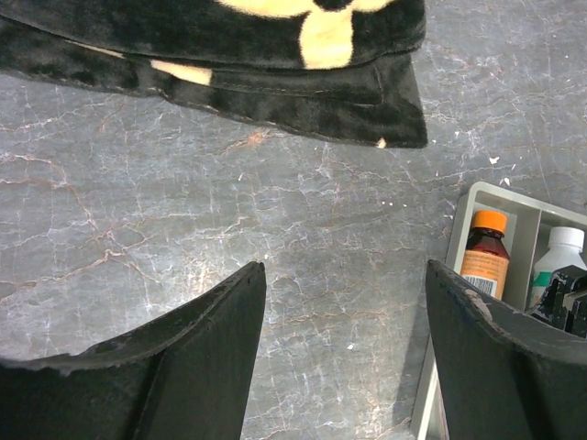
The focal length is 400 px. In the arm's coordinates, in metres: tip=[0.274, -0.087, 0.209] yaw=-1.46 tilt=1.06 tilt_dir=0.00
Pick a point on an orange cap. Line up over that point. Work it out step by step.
Orange cap: at (490, 219)
Spot straight below the gripper: (300, 280)
Offset right in the image ≈ 0.160 m
Offset up in the image ≈ 0.052 m
Image right, in the arm's axes = (cos(yaw), sin(yaw)) = (cos(-1.46), sin(-1.46)) = (0.111, -0.994)
Image up, in the arm's axes = (-sin(yaw), cos(yaw)) = (0.994, 0.111)
Move = offset right × image right + offset up × image up = 0.160 × (0.111, -0.994) + 0.052 × (0.994, 0.111) = (0.069, -0.153) m
New position = tip + move = (0.274, -0.087) + (0.069, -0.153) = (0.343, -0.240) m
Length of the move = √(0.069² + (-0.153)²) = 0.168 m
Lined up to begin with (within 0.02 m)? 0.168 ≥ 0.02, so no
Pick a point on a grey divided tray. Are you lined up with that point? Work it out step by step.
Grey divided tray: at (536, 215)
Spot straight below the gripper: (300, 280)
Offset right in the image ≈ 0.214 m
Offset up in the image ≈ 0.058 m
Image right, in the arm's axes = (cos(yaw), sin(yaw)) = (cos(-1.46), sin(-1.46)) = (0.111, -0.994)
Image up, in the arm's axes = (-sin(yaw), cos(yaw)) = (0.994, 0.111)
Move = offset right × image right + offset up × image up = 0.214 × (0.111, -0.994) + 0.058 × (0.994, 0.111) = (0.081, -0.206) m
New position = tip + move = (0.274, -0.087) + (0.081, -0.206) = (0.355, -0.293) m
Length of the move = √(0.081² + (-0.206)²) = 0.221 m
Lined up (within 0.02 m)? 0.221 ≥ 0.02, so no
